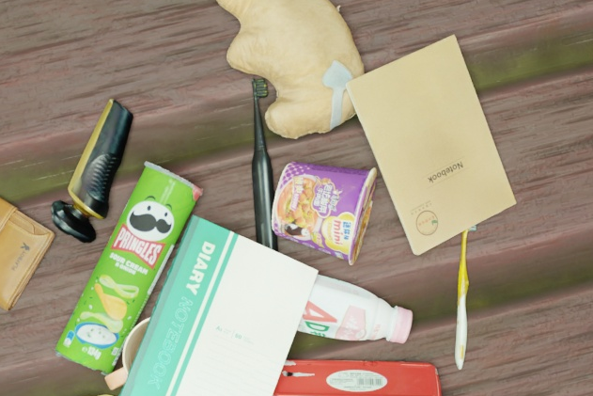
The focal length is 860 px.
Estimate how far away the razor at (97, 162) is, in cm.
98.0
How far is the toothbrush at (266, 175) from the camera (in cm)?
99.7
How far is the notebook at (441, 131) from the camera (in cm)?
97.4
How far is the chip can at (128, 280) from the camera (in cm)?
96.6
